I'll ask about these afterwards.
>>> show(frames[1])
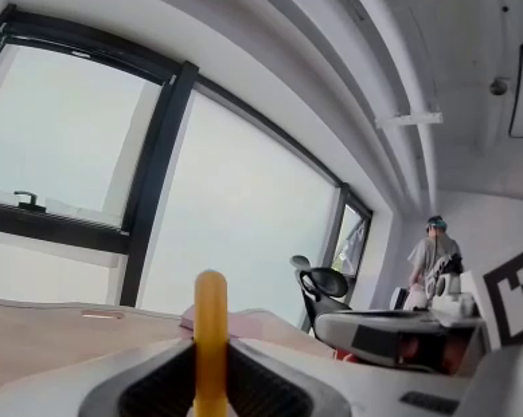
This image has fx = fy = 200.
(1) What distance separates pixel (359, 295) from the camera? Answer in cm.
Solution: About 236.0 cm.
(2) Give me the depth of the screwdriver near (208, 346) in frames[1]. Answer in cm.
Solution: About 8.7 cm.
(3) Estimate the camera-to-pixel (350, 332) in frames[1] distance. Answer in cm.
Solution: About 14.6 cm.
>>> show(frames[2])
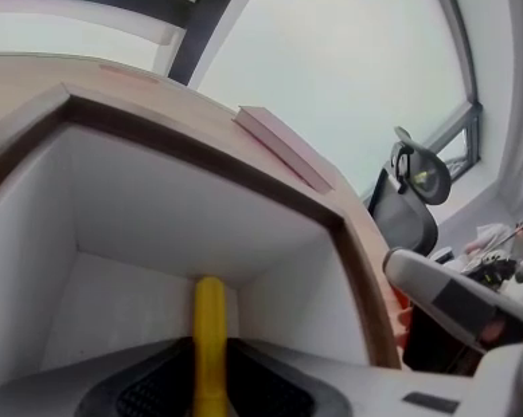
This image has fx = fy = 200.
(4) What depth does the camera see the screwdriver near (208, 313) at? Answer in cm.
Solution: About 9.5 cm.
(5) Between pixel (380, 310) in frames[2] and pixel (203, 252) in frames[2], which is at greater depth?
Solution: Pixel (203, 252) in frames[2].
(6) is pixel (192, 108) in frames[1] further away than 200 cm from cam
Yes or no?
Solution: No.
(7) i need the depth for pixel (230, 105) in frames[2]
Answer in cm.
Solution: About 83.3 cm.
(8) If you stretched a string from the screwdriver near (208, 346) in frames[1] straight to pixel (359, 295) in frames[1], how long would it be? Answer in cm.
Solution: About 277.5 cm.
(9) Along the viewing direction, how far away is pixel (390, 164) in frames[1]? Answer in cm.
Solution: About 186.4 cm.
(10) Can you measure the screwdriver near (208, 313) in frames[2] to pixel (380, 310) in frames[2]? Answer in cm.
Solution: About 7.9 cm.
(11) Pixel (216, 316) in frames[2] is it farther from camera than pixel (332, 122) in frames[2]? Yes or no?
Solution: No.
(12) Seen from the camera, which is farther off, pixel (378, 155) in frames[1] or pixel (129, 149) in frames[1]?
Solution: Pixel (378, 155) in frames[1].
